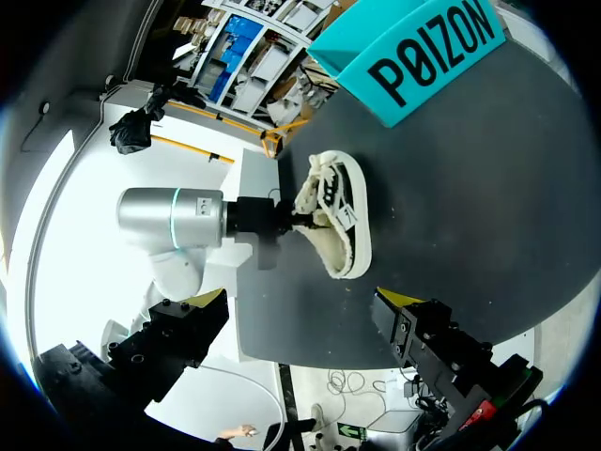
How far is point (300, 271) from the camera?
46.0 centimetres

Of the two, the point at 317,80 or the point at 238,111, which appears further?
the point at 238,111

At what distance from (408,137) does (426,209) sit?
0.14m

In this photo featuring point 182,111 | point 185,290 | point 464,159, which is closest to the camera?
point 464,159

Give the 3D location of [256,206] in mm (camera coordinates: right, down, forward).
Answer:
(-72, -27, 311)

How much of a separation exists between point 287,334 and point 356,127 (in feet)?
1.73

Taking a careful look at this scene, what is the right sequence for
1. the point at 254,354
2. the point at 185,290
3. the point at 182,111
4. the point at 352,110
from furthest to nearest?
the point at 182,111 → the point at 254,354 → the point at 352,110 → the point at 185,290

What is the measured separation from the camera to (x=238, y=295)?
74.2 centimetres

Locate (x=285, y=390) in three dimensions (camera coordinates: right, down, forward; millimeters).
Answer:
(-158, 1561, 1356)

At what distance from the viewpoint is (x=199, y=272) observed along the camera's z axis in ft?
1.01

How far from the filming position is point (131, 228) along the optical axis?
0.726 ft

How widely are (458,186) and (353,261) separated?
20.0cm

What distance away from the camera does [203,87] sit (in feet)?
6.31

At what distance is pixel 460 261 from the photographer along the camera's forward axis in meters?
0.19

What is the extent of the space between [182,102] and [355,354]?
2.35 meters

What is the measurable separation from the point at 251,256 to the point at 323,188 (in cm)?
48.3

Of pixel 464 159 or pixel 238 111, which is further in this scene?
pixel 238 111

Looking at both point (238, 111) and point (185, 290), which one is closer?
point (185, 290)

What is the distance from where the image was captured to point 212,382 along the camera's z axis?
1.08m

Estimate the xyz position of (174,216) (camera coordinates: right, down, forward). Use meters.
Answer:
(-0.184, -0.010, 0.243)

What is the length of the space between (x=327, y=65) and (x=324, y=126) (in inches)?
7.46

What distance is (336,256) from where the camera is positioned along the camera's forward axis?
337mm

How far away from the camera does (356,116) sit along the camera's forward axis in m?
0.41
